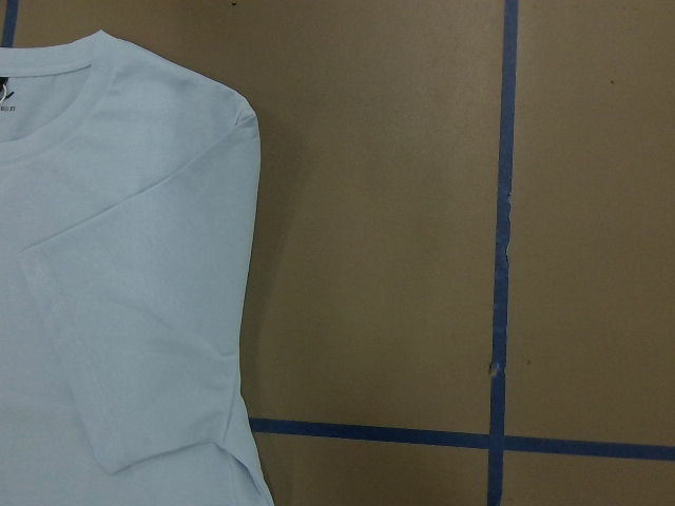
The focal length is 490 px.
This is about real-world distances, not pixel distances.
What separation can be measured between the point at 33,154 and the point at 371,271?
0.925ft

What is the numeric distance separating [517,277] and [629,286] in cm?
7.8

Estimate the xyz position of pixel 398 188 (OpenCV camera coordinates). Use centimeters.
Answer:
(4.4, -4.7, 36.3)

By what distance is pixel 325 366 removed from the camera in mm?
354

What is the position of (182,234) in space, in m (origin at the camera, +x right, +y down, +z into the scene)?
(-0.117, -0.013, 0.367)

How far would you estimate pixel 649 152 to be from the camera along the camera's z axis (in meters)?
0.354

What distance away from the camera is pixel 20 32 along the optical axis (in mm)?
395

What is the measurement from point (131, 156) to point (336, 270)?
0.183 meters

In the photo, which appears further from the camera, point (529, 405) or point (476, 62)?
point (476, 62)

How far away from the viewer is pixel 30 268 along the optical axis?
1.227 feet

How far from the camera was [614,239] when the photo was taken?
0.350 metres

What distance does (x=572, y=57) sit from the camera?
0.363 m

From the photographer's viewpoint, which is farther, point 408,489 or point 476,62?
point 476,62

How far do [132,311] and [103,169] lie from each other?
0.113 meters

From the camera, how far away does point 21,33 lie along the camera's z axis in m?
0.395

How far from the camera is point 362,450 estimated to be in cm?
34.7

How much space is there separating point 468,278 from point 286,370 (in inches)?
5.85

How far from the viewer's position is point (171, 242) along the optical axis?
1.205 feet

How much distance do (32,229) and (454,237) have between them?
323mm

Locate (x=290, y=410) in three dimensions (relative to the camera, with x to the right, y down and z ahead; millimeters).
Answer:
(-35, 115, 353)
